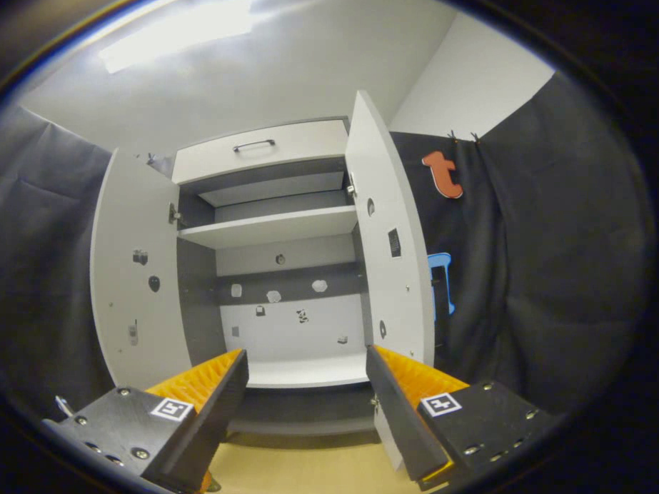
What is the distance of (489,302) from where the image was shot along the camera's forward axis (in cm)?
83.9

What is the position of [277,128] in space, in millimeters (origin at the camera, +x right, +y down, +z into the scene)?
(-142, -401, 580)

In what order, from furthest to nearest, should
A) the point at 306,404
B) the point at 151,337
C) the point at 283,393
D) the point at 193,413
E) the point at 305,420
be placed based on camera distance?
the point at 283,393, the point at 306,404, the point at 305,420, the point at 151,337, the point at 193,413

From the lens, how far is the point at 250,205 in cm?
79.8

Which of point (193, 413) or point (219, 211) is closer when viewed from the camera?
point (193, 413)

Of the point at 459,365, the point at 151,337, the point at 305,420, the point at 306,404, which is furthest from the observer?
the point at 459,365

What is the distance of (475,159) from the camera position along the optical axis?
97.3cm

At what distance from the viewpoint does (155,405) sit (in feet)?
0.159

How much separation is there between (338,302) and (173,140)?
7.836 ft

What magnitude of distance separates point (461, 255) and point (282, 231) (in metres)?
0.749

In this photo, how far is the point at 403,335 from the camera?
0.988ft

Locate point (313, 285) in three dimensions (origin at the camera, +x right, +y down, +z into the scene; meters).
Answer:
(-0.051, 0.144, 0.747)

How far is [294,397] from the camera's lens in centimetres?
67.4

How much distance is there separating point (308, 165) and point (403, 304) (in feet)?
1.565

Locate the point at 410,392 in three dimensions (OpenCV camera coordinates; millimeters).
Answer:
(43, 80, 87)

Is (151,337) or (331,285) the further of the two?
(331,285)

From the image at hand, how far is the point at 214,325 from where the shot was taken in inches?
25.15

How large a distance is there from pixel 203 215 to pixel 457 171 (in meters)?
1.141

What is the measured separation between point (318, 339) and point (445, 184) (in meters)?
0.921

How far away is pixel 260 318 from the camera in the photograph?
0.719m

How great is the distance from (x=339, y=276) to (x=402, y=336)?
461mm

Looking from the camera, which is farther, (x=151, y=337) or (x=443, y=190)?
(x=443, y=190)

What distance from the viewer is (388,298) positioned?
14.60 inches
